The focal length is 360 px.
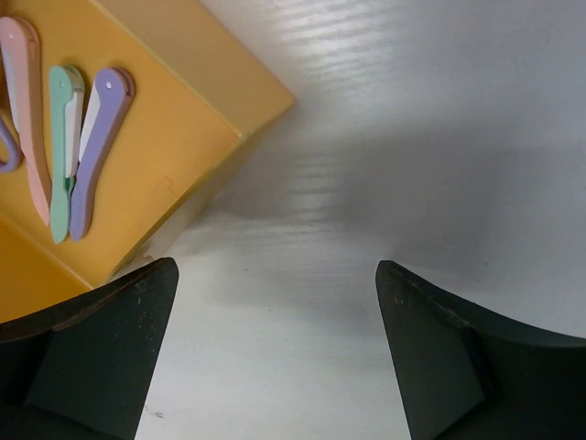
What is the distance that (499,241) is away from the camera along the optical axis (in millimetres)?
138

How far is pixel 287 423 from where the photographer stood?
229 mm

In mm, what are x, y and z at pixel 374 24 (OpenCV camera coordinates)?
(29, -68, 119)

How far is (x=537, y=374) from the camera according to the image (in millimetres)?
54

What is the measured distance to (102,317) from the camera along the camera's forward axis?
9.2 cm

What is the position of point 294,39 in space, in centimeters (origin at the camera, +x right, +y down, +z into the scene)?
(0.2, -6.7, 12.9)

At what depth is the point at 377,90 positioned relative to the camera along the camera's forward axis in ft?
0.420

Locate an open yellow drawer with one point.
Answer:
[174,120]

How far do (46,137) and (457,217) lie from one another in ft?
0.604

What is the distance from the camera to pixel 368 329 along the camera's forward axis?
0.578ft

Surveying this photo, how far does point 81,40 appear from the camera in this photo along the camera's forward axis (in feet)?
0.454

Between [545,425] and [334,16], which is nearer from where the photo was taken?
[545,425]

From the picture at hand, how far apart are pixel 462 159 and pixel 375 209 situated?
0.037 metres

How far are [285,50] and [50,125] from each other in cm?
11.1

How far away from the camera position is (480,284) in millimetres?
149

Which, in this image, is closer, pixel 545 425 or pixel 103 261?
pixel 545 425

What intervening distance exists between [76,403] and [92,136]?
0.367 feet
